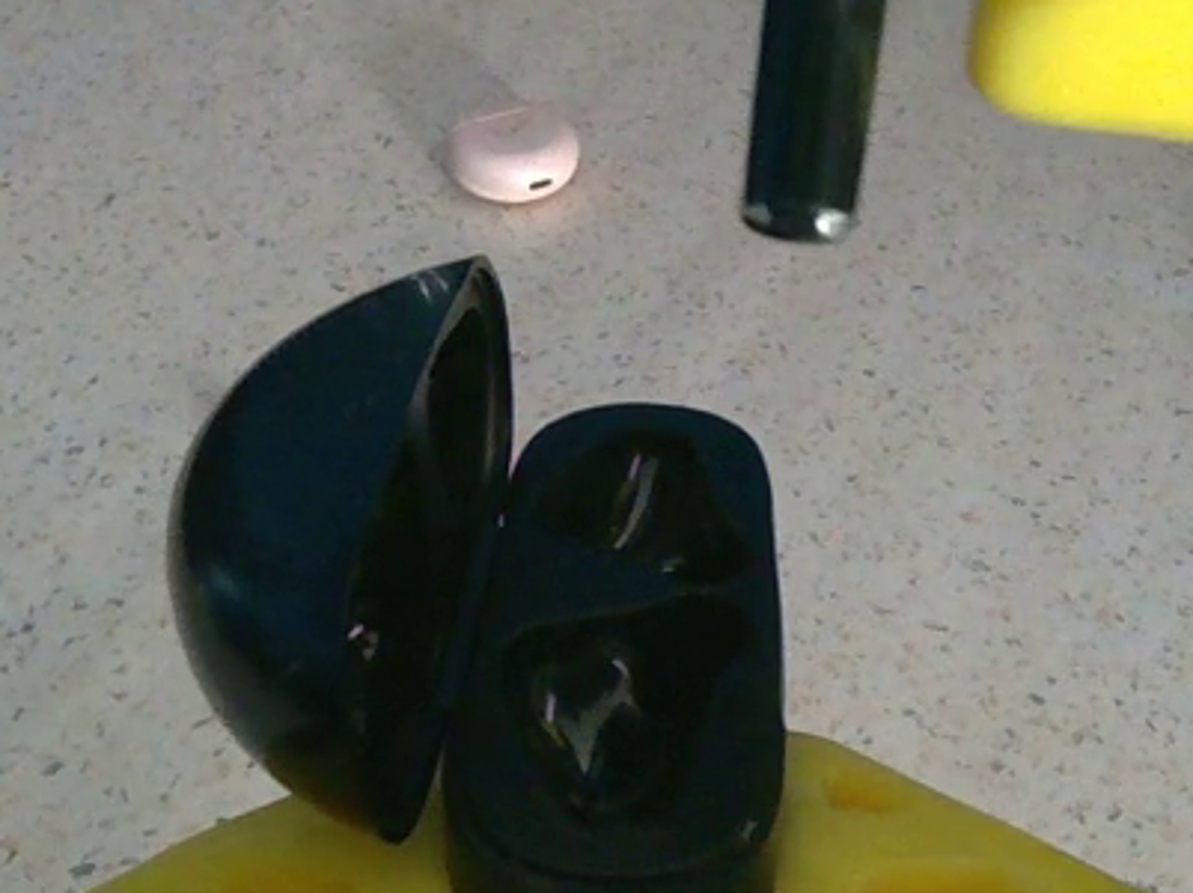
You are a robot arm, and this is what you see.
Q1. Does a leftward nudge carry the lid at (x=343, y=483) toward the centre or away from the centre of the image?
A1. away from the centre

Q2. To move the lid toward the middle of the image, do I slide it left or right?
A2. right

